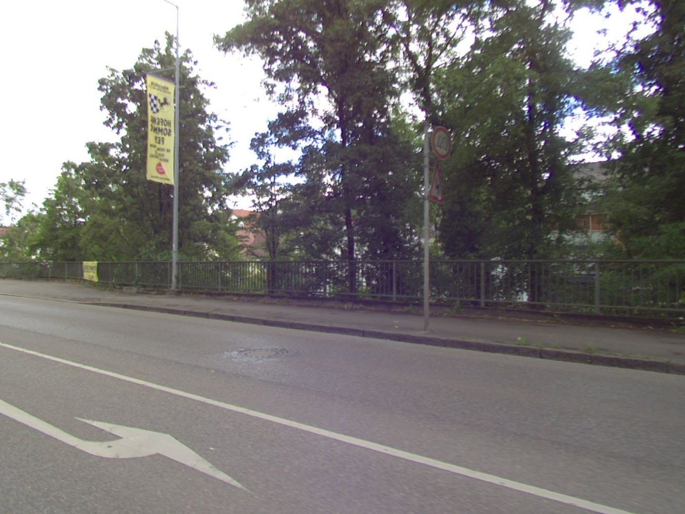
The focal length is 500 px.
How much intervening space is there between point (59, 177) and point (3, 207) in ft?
39.4

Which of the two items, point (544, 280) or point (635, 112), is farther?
point (544, 280)

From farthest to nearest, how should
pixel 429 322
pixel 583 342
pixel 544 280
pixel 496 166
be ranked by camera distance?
1. pixel 496 166
2. pixel 544 280
3. pixel 429 322
4. pixel 583 342

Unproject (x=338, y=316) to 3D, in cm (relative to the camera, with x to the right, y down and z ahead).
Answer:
(-12, 128, 1132)

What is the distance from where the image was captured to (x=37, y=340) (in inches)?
353

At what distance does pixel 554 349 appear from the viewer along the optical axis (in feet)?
24.7

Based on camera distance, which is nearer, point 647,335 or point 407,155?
point 647,335

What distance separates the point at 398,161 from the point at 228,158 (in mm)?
9835

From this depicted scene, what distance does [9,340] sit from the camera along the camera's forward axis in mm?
8763

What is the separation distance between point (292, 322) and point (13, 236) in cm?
3751

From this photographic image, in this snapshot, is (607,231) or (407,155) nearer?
(407,155)

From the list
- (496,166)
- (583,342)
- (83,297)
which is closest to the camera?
(583,342)

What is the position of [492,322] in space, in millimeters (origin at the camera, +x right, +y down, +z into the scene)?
(2897, 1248, 10315)

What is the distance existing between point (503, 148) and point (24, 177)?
42.3 metres

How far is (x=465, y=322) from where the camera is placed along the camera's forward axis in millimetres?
10189

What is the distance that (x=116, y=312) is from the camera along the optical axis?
13302 millimetres

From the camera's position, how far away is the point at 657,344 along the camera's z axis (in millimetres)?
7924

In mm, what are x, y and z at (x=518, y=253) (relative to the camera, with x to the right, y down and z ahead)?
(3883, -75, 11860)

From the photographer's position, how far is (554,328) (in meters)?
9.51

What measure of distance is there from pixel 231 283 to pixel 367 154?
24.4ft

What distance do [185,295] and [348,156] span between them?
312 inches

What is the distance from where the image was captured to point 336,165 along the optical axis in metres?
12.4

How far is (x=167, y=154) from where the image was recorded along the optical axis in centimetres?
1760
